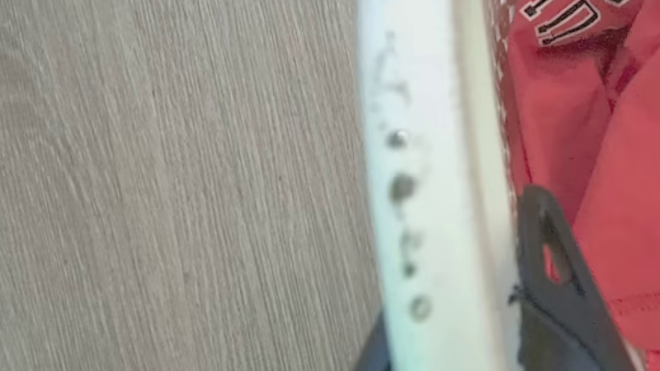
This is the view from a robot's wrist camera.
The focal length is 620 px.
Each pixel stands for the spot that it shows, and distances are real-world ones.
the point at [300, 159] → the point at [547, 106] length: 231 mm
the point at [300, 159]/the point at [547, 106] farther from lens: The point at [300, 159]
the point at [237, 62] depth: 389 mm
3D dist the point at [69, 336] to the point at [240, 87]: 177 mm
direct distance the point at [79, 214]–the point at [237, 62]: 127 mm
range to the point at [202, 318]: 406 mm
